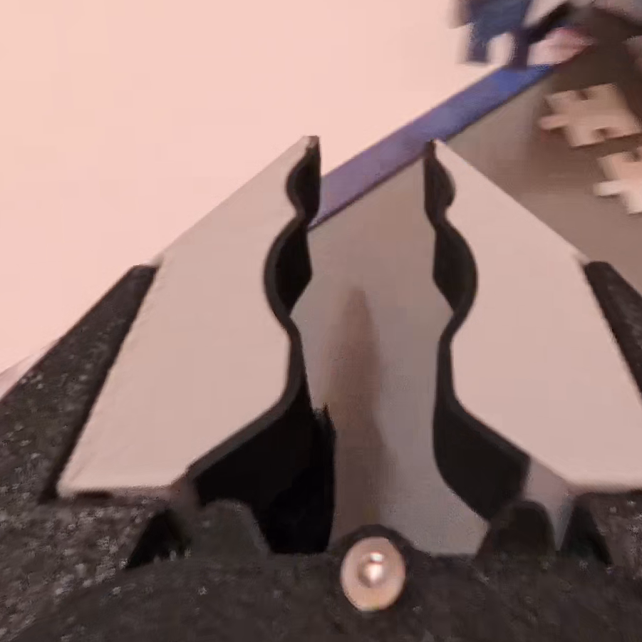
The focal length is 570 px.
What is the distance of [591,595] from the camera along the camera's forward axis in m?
0.054

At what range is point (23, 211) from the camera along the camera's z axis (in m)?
0.193

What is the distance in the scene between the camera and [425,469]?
186mm

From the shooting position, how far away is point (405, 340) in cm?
19.5

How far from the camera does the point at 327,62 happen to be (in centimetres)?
22.1

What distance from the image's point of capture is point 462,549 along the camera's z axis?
18.2cm

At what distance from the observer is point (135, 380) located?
0.080 metres

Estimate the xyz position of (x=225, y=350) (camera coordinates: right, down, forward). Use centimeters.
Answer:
(-1.3, 0.3, 8.2)

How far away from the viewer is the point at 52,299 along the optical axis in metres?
0.187

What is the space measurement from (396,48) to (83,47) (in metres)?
0.123

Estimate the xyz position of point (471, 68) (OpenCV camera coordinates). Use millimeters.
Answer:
(65, -110, 227)

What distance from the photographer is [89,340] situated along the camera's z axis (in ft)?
0.281

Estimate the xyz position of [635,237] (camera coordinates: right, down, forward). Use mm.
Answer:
(125, -33, 215)
